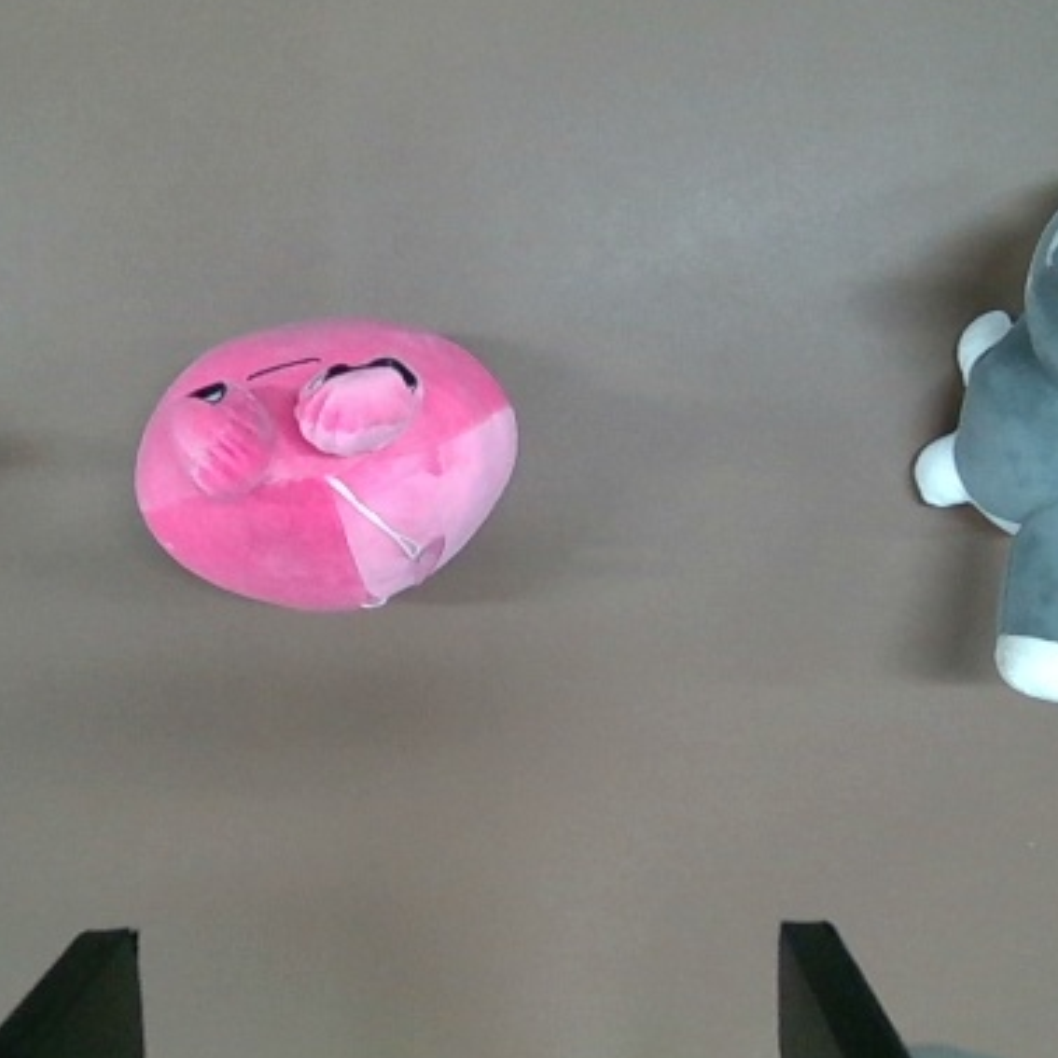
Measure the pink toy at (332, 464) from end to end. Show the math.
Real size ≈ 18.1 cm
Opposite edges: (138, 464), (513, 464)
Size in pixels = 513 − 138 = 375 px
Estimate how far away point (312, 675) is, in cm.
65.1
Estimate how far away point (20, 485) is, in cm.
63.4
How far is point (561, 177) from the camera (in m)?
0.60
